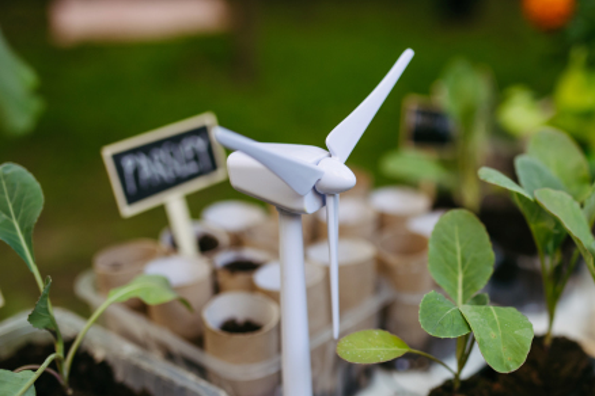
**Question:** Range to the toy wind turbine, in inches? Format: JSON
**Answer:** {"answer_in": 17.7}

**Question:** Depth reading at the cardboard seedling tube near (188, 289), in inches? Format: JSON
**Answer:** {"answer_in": 23.1}

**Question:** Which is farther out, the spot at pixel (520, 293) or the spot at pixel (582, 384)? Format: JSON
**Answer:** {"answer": "spot at pixel (520, 293)"}

